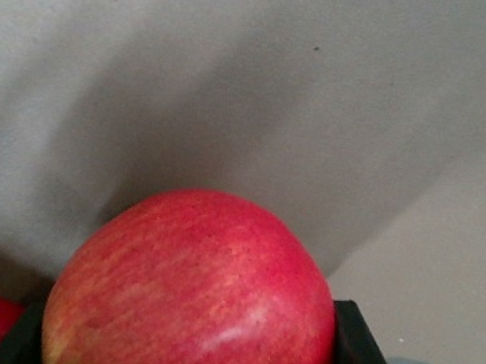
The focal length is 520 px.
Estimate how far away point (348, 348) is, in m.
0.124
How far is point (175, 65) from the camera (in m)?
0.154
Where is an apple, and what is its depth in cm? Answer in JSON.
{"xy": [189, 319], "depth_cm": 11.6}
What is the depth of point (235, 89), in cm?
15.8
